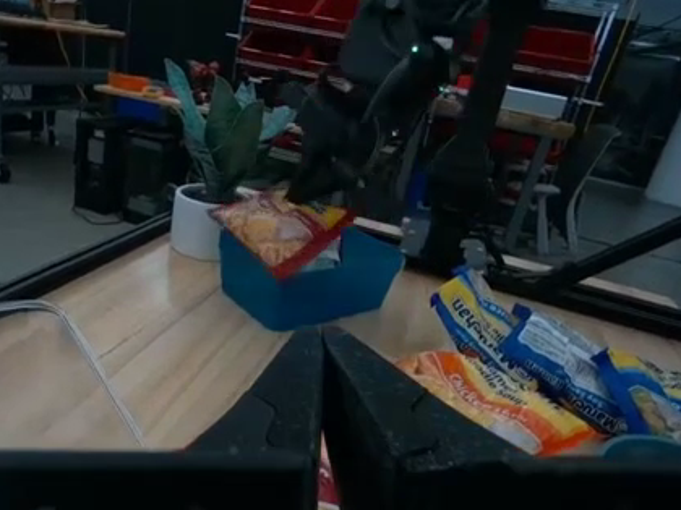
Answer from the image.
Relative to my gripper, is the red roast beef packet at pixel (276,229) on the left or the right? Reply in plain English.
In the photo, the red roast beef packet at pixel (276,229) is found to the left of the gripper.
How far forward is the red roast beef packet at pixel (276,229), measured from the fingertips along where the gripper points? Measure in inches. Round it. Reply in plain English.
The approach depth from the fingertips to the red roast beef packet at pixel (276,229) is about 16 inches.
